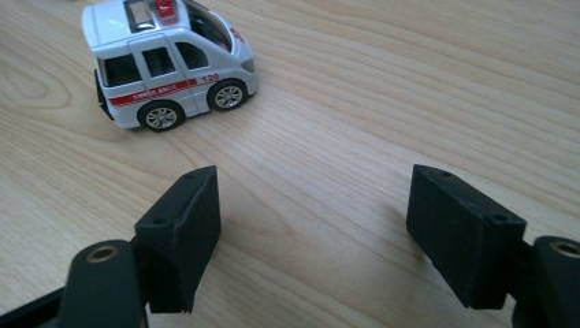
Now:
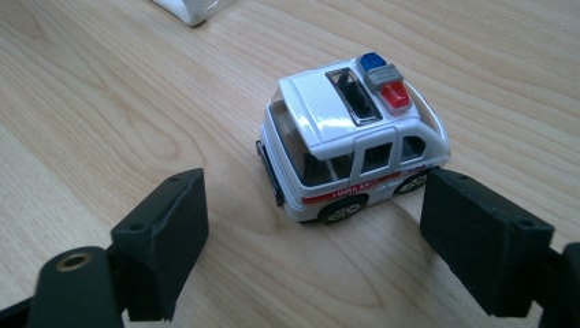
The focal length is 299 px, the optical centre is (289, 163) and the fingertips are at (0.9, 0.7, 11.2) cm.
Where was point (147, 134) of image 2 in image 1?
[19, 82]
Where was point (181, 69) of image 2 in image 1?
[57, 31]
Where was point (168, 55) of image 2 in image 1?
[47, 22]
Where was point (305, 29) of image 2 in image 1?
out of view
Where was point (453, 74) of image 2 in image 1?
[293, 15]
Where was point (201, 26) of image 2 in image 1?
out of view
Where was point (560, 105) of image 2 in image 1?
[376, 29]
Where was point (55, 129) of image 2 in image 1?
out of view
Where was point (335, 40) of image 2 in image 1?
out of view
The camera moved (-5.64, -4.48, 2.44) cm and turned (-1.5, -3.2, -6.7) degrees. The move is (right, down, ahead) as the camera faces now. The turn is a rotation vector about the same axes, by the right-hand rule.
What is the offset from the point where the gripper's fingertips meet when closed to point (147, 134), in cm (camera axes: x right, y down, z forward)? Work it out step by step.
Same point in image 1: (19, 82)
Lens distortion: small
With the camera's turn undone = (19, 82) rotated by (1.5, 3.2, 6.7) degrees = (57, 49)
Shift in x = 57 - 147 = -90 px
Pixels from centre = 57 - 289 = -232 px
Depth = (focal length × move right - pixels from centre × move ahead) / shift = (299 × (-5.64) - (-232) × 2.44) / (-90) = (-1686.36 - (-566.08)) / (-90) = -1120.28 / (-90) = 12.4 cm
Right of the camera = (x - centre x) × depth / focal length = (147 - 289) × 12.4 / 299 = -5.9 cm
Down from the camera = (y - centre y) × depth / focal length = (134 - 163) × 12.4 / 299 = -1.2 cm
From the fingertips = (right, down, depth) - fingertips = (-5.9, -1.2, 12.4) - (0.9, 0.7, 11.2) = (-6.8, -1.9, 1.2) cm
Between the fingers? no
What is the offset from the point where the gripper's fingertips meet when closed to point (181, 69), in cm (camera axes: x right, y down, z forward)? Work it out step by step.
Same point in image 1: (57, 31)
Lens distortion: small
With the camera's turn undone = (57, 31) rotated by (1.5, 3.2, 6.7) degrees = (97, 2)
Shift in x = 97 - 181 = -84 px
Pixels from centre = 97 - 289 = -192 px
Depth = (focal length × move right - pixels from centre × move ahead) / shift = (299 × (-5.64) - (-192) × 2.44) / (-84) = (-1686.36 - (-468.48)) / (-84) = -1217.88 / (-84) = 14.5 cm
Right of the camera = (x - centre x) × depth / focal length = (181 - 289) × 14.5 / 299 = -5.2 cm
Down from the camera = (y - centre y) × depth / focal length = (69 - 163) × 14.5 / 299 = -4.6 cm
From the fingertips = (right, down, depth) - fingertips = (-5.2, -4.6, 14.5) - (0.9, 0.7, 11.2) = (-6.1, -5.3, 3.3) cm
Between the fingers? no
